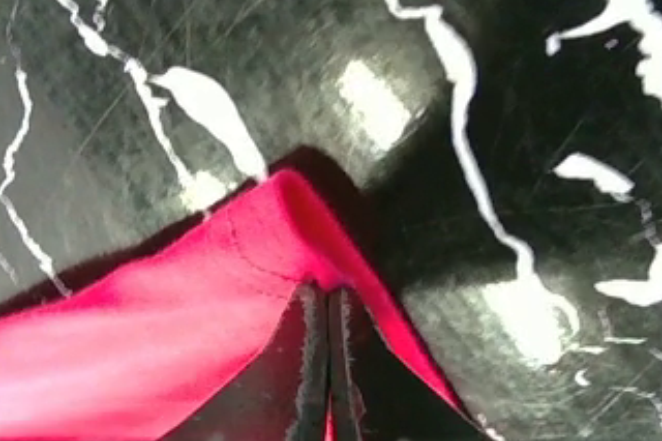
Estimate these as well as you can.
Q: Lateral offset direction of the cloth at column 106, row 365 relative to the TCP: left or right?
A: For alignment with the cloth, the direction of travel is left.
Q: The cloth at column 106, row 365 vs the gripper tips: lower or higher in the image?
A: The cloth at column 106, row 365 is lower in the image.
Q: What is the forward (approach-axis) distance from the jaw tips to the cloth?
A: The axial distance from the jaws to the cloth is 0.009 meters.
